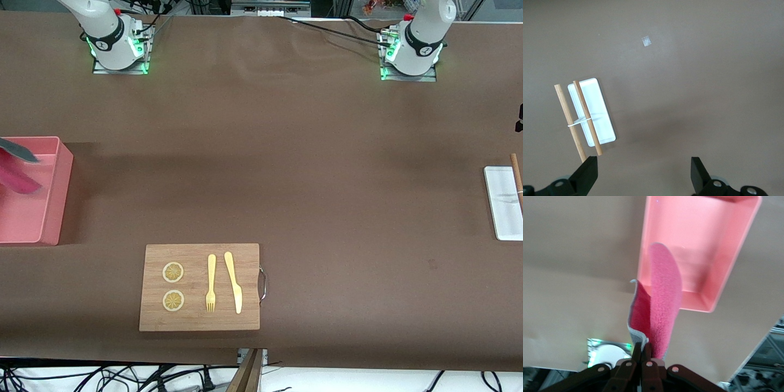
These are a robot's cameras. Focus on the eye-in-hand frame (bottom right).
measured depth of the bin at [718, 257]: 481 millimetres
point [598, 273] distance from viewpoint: 533 millimetres
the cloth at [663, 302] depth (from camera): 170 millimetres
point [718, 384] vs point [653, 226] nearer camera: point [653, 226]
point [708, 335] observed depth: 684 millimetres
